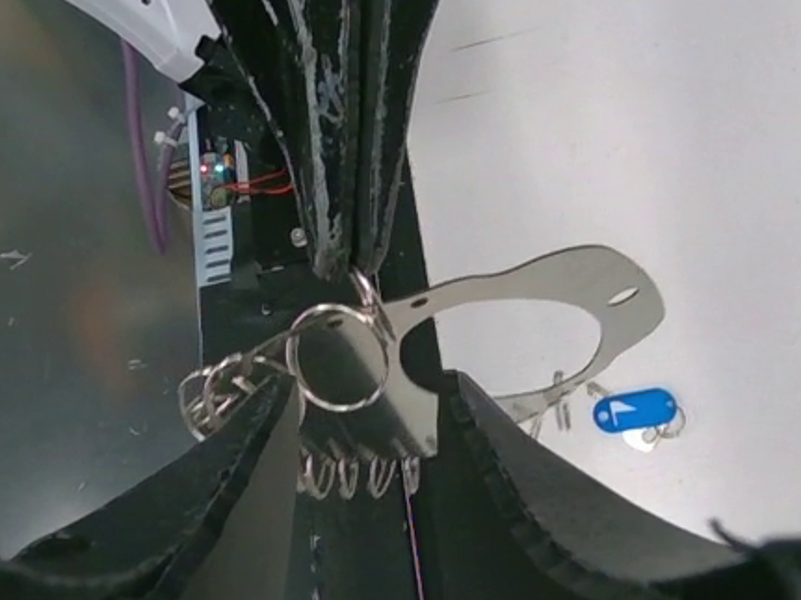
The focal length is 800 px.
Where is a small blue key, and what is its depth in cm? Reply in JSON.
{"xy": [630, 411], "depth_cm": 48.0}
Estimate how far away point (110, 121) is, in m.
0.636
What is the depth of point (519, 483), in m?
0.092
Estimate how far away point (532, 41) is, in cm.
57.2
